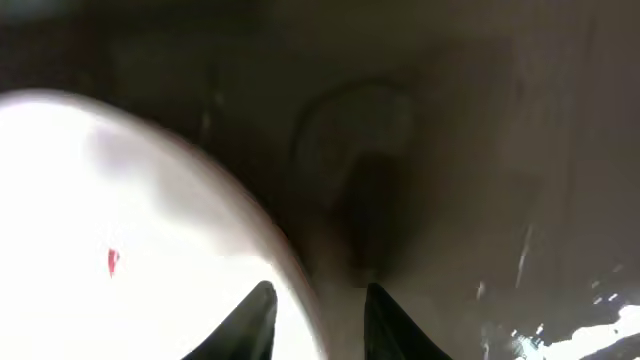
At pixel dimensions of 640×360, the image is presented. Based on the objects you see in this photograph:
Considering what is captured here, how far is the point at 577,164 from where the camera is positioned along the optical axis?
0.079m

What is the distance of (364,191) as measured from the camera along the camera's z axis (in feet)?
0.306

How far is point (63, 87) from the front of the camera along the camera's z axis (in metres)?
0.115

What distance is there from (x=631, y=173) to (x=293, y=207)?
8.5cm

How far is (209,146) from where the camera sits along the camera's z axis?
0.101m

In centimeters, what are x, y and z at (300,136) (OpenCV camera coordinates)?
(-0.5, -1.2, 9.3)

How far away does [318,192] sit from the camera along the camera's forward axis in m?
0.096

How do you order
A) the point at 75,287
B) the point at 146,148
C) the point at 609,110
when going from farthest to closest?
the point at 75,287, the point at 146,148, the point at 609,110

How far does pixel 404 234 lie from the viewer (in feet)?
0.313

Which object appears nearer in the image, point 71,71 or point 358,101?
point 358,101

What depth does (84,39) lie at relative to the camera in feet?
0.363

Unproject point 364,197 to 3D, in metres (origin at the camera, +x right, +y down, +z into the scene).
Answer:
(0.014, 0.005, 0.093)

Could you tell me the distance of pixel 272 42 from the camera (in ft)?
0.312

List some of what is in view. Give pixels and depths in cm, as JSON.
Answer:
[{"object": "plate", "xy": [121, 230], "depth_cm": 11.3}, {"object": "tray", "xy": [110, 210], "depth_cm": 11.1}]

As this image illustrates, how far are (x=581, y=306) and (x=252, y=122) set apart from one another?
0.342 ft

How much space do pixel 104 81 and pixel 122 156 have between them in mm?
29

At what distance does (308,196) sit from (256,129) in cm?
2.5

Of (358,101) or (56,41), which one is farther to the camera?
(56,41)
